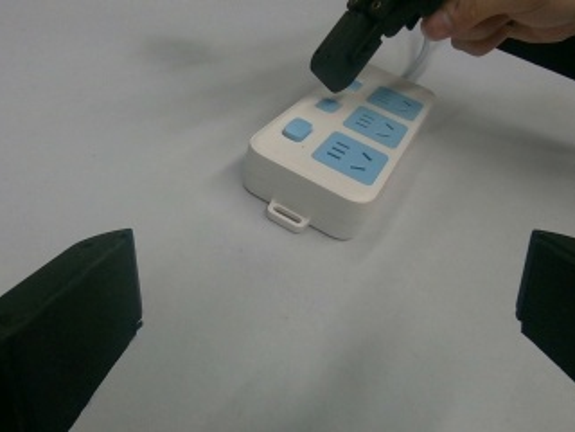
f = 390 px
Weighing the spot at (178, 391) against the strip seen at (342, 157) for camera distance, the nearer is the spot at (178, 391).
The z-distance from the camera to the spot at (92, 314) is 7 cm.
The image puts the spot at (518, 263) at a depth of 22 cm.
Depth comparison of the spot at (369, 197) and the spot at (229, 184): the farther is the spot at (229, 184).
In this photo, of the spot at (351, 368) and the spot at (275, 191), the one closer to the camera is the spot at (351, 368).
